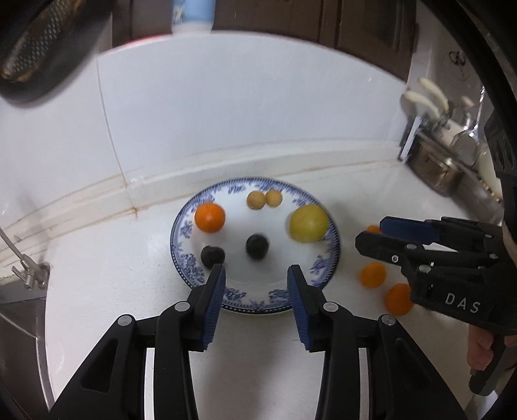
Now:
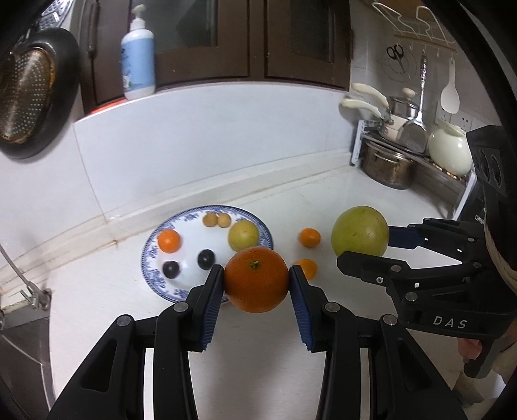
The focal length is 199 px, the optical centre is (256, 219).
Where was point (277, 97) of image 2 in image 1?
[349, 70]
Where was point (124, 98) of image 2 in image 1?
[170, 32]
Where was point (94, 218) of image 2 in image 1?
[110, 179]
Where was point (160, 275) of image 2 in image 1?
[197, 264]
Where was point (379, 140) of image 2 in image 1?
[433, 141]
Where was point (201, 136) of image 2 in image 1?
[263, 94]
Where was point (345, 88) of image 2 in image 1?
[403, 79]
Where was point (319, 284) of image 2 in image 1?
[382, 292]
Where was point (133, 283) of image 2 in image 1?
[157, 269]
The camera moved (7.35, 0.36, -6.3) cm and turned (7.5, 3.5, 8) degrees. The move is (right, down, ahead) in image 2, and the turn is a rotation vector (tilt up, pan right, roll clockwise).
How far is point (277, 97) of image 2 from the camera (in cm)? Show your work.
In image 1: (349, 70)
Lens distortion: too large to triangulate
Depth ≈ 36.6 cm
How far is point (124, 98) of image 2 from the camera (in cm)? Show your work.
In image 1: (170, 32)
Lens distortion: too large to triangulate
Depth ≈ 25.0 cm
